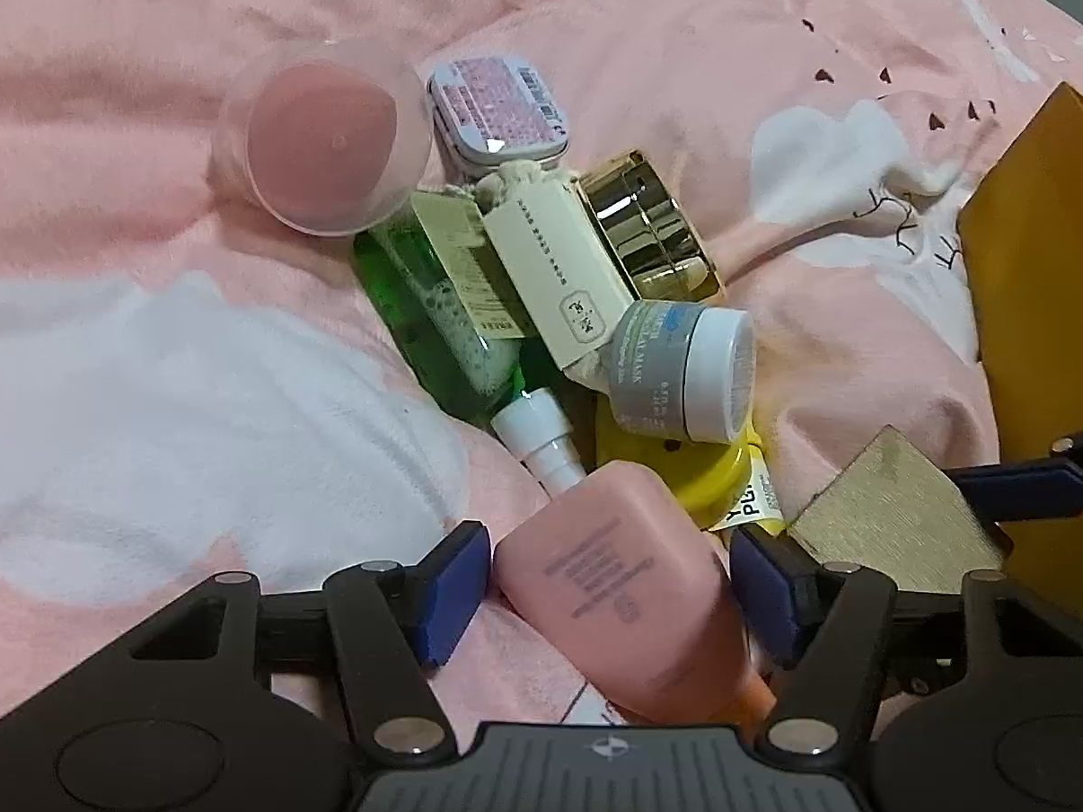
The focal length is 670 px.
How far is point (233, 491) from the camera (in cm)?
10.7
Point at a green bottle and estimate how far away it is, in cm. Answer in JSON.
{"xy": [472, 375], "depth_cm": 19.4}
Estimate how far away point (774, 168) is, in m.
0.287
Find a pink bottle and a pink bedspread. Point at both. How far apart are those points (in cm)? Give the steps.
Pink bottle: at (612, 573), depth ≈ 13.0 cm
Pink bedspread: at (138, 386), depth ≈ 11.6 cm
Offset in the image plane ≈ 10.6 cm
Depth offset = 13.0 - 11.6 = 1.4 cm
Distance = sqrt(offset in the image plane^2 + depth offset^2) = sqrt(10.6^2 + 1.4^2) = 10.7 cm
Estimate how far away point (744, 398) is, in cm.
19.6
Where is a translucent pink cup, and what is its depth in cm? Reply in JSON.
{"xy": [323, 127], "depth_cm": 17.9}
